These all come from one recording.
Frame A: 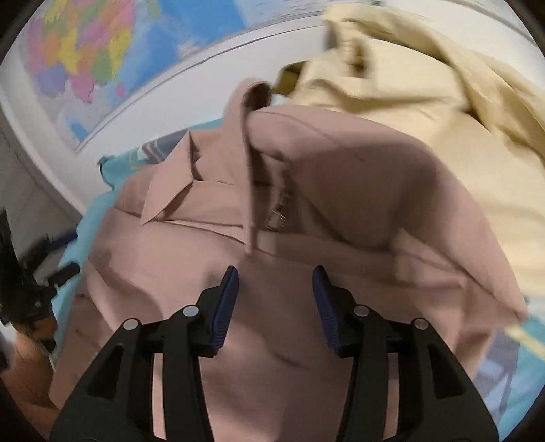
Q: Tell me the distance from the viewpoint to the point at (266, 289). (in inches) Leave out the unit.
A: 5.1
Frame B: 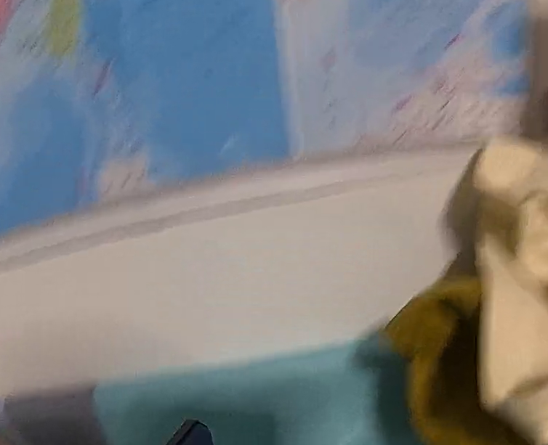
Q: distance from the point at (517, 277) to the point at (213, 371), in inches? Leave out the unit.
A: 7.3
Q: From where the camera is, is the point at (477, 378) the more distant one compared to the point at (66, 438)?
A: no
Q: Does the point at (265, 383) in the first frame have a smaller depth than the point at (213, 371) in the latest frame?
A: yes
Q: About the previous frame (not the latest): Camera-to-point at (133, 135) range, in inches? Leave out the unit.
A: 14.1
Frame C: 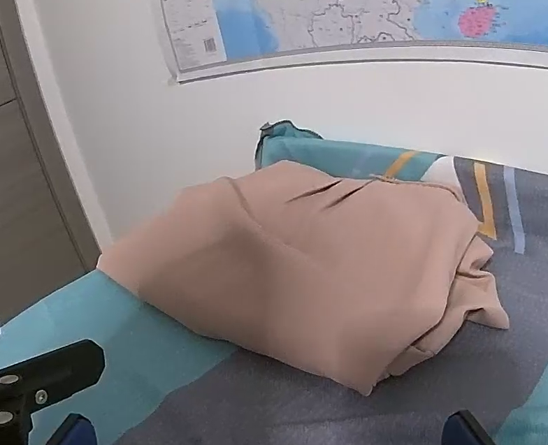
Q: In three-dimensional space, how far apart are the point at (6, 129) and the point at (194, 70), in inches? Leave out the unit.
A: 33.7
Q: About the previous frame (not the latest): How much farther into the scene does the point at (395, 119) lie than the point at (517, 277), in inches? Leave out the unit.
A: 1.8
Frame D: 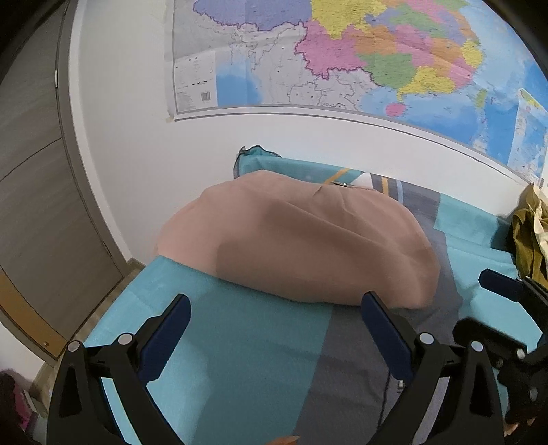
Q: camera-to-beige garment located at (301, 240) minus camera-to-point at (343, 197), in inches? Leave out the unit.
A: -2.1
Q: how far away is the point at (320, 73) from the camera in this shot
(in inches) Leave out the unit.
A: 11.0
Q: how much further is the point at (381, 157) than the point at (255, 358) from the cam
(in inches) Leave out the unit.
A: 6.6
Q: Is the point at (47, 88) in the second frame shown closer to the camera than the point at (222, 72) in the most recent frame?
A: yes
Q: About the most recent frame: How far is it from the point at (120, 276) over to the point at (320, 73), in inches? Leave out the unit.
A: 57.8
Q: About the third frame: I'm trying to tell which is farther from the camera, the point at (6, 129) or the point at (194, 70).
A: point at (6, 129)
